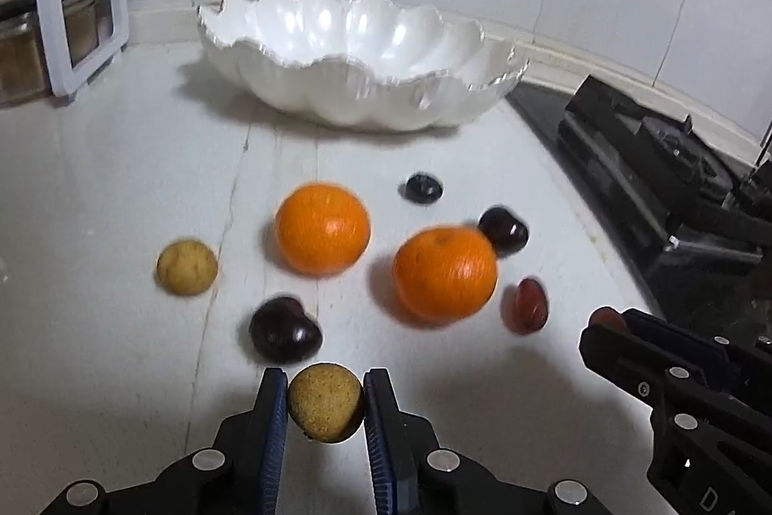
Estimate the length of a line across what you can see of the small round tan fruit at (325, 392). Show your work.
Real span ≈ 2.2 cm
Edge pixels: (325, 363), (325, 442)
Span in pixels = 442 − 363 = 79 px
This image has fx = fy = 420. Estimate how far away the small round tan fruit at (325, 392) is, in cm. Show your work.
Distance from the camera = focal length × real span ÷ span in pixels = 420 × 2.2 ÷ 79 = 11.7 cm
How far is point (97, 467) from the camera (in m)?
0.13
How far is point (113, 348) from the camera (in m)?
0.17
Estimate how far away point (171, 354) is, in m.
0.17
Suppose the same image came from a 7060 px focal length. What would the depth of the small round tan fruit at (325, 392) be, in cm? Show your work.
Distance from the camera = focal length × real span ÷ span in pixels = 7060 × 2.2 ÷ 79 = 196.6 cm
